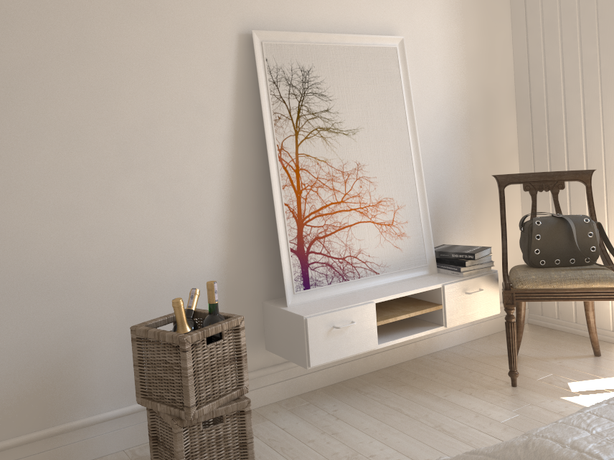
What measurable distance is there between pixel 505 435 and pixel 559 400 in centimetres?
41

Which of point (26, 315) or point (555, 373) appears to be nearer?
point (26, 315)

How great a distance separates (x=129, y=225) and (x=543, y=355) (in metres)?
2.09

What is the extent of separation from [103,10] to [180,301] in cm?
113

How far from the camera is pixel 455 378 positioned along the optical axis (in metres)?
2.97

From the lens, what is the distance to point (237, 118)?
263 cm

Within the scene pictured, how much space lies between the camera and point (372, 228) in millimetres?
2913

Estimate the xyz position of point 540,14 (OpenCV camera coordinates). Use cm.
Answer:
(126, -116, 337)

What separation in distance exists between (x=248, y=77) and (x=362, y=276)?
1015 mm

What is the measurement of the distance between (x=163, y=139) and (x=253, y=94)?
450mm

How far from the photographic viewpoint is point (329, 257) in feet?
9.11

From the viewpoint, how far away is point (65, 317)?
2.31 m

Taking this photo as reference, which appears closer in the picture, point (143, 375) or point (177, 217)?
point (143, 375)

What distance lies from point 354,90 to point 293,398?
1.41 m

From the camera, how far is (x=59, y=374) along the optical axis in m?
2.32

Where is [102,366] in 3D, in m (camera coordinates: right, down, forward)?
(-0.77, 0.51, 2.40)

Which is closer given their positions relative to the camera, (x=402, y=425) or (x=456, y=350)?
(x=402, y=425)

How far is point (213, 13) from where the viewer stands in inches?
99.7

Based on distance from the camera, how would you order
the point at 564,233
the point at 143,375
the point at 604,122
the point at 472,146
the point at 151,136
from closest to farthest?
the point at 143,375 → the point at 151,136 → the point at 564,233 → the point at 604,122 → the point at 472,146

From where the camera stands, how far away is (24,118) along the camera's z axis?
217 cm

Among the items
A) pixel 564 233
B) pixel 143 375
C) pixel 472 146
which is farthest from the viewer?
pixel 472 146

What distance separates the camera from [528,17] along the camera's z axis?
3.43 m

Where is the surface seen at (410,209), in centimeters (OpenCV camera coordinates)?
(49, -10, 304)
